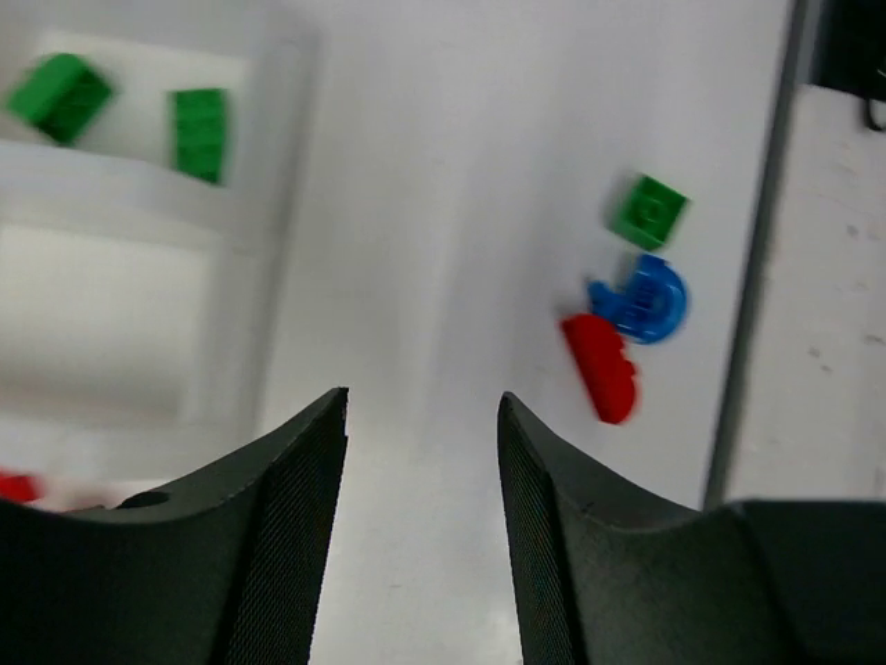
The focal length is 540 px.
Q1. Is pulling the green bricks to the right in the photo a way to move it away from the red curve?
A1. no

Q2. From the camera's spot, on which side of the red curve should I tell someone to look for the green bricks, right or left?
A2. left

